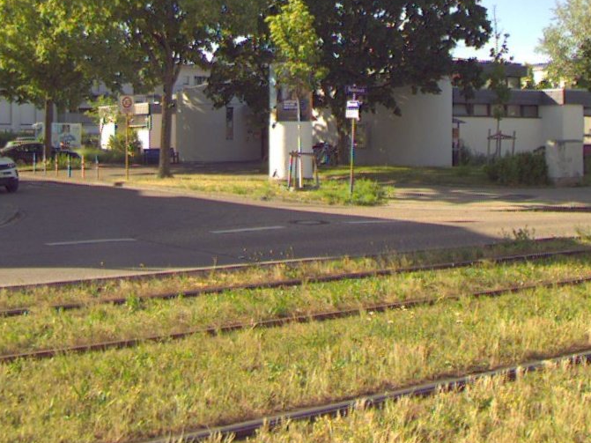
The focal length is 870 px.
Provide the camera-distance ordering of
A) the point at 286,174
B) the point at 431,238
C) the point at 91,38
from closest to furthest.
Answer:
the point at 431,238, the point at 286,174, the point at 91,38

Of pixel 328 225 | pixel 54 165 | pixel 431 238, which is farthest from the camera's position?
pixel 54 165

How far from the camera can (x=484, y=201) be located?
2269cm

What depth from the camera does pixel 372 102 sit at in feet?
129

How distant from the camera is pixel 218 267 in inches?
376

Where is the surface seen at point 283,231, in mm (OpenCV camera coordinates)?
(-231, 143, 14302)

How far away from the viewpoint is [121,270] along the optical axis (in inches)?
385

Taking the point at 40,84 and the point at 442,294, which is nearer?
the point at 442,294

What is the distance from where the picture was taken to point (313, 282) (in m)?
9.00

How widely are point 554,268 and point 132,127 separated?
5444cm

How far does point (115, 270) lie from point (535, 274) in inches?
180

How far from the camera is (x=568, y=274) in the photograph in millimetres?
9648

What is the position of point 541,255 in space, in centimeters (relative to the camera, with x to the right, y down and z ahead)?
(296, 38, 1118)

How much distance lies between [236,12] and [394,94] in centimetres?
1262

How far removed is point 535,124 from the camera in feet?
151

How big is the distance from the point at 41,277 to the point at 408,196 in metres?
15.1

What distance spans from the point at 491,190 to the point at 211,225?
1192 centimetres

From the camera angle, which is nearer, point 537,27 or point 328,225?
point 328,225

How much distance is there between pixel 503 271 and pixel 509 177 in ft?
59.2

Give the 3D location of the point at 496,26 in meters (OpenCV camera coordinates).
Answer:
(6.68, -6.32, 29.83)

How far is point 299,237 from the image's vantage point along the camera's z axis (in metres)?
13.5

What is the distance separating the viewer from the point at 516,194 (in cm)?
2352

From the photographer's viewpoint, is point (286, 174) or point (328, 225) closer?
point (328, 225)
